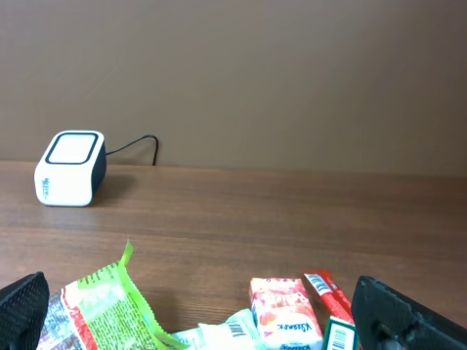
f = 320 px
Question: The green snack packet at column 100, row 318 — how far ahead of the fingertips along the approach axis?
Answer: ~10.2 centimeters

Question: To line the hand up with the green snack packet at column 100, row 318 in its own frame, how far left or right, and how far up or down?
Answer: 7.7 centimeters left and 13.0 centimeters down

